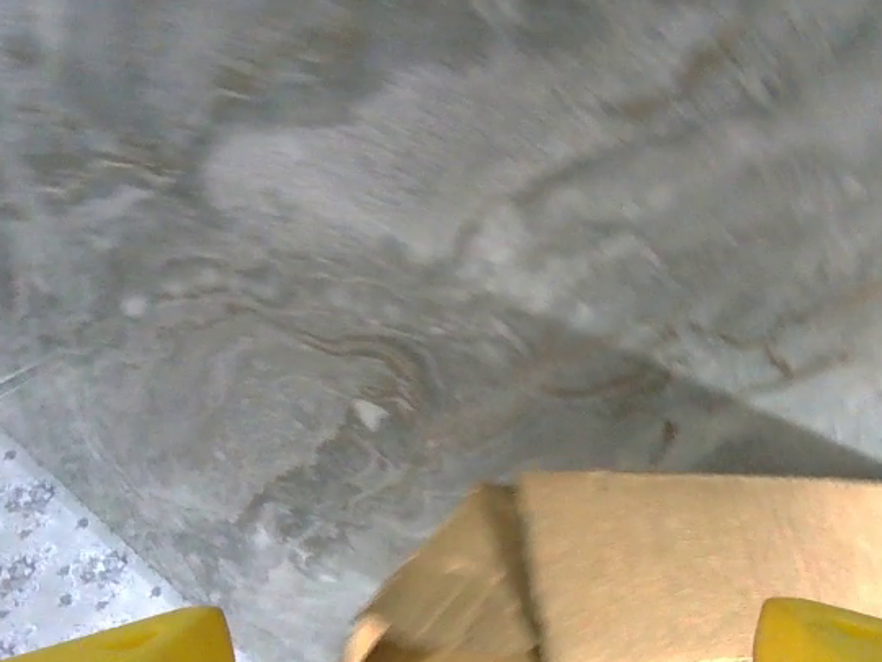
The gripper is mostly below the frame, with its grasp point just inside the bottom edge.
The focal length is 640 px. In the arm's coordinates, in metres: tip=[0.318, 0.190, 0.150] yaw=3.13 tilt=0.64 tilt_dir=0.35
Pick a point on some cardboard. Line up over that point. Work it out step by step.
Cardboard: pixel (577, 612)
Where the gripper would land: (753, 282)
Error right in the picture ≈ 0.002 m
Error up in the picture ≈ -0.024 m
Picture right, in the arm's axes = (cos(yaw), sin(yaw)) = (cos(3.13), sin(3.13)) = (-1.000, 0.012)
Picture up, in the arm's axes = (-sin(yaw), cos(yaw)) = (-0.012, -1.000)
Move = error right * picture right + error up * picture up = 0.002 * (-1.000, 0.012) + (-0.024) * (-0.012, -1.000) = (-0.002, 0.024) m
Goal = tip + move = (0.318, 0.190) + (-0.002, 0.024) = (0.316, 0.214) m
Length of the move = sqrt((-0.002)^2 + 0.024^2) = 0.024 m
Already lined up (within 0.02 m)? 0.024 >= 0.02, so no
